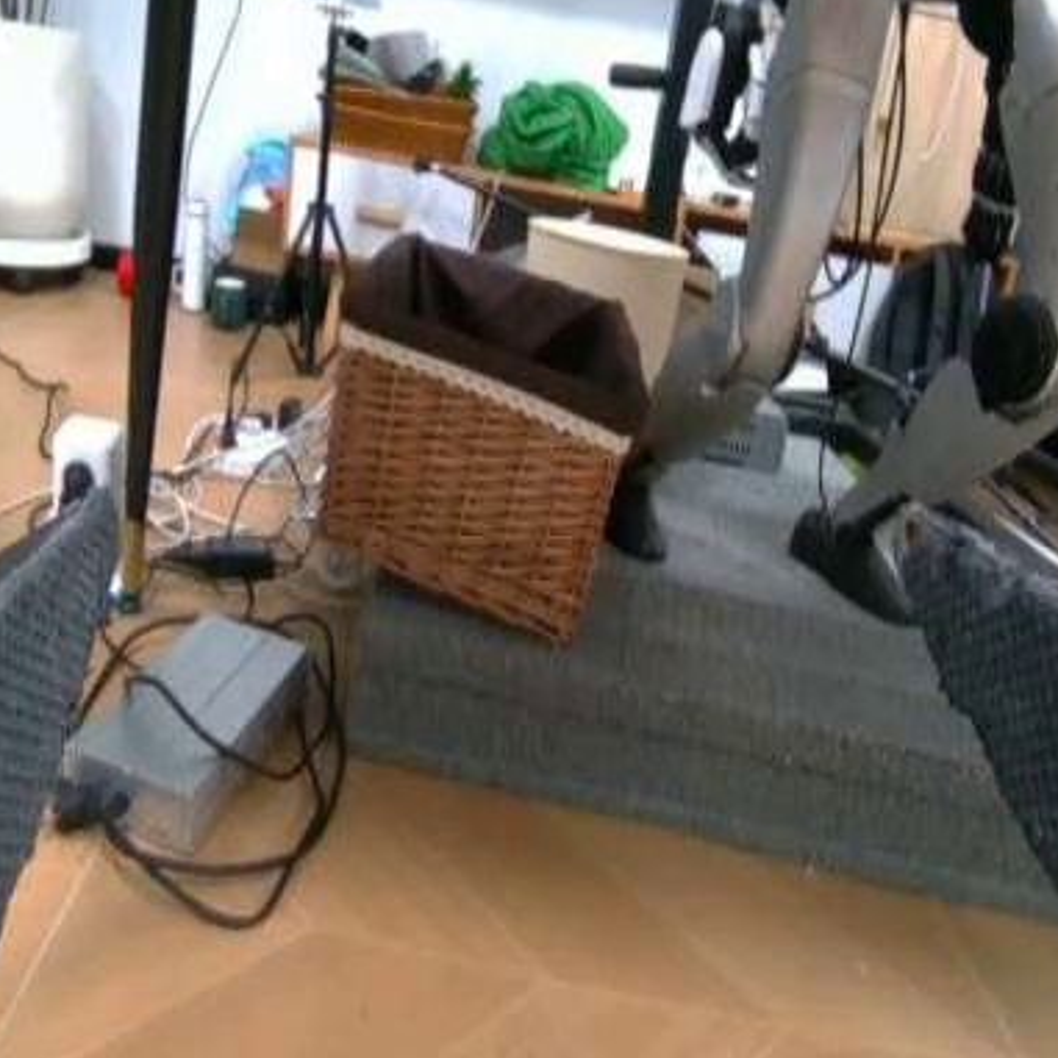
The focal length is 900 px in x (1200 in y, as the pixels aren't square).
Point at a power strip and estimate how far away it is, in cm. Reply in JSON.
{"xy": [240, 676], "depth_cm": 94.4}
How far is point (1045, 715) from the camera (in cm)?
9.4
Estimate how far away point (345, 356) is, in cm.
91.8
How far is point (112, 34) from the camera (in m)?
2.56
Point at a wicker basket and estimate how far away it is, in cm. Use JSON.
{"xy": [467, 487], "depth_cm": 93.6}
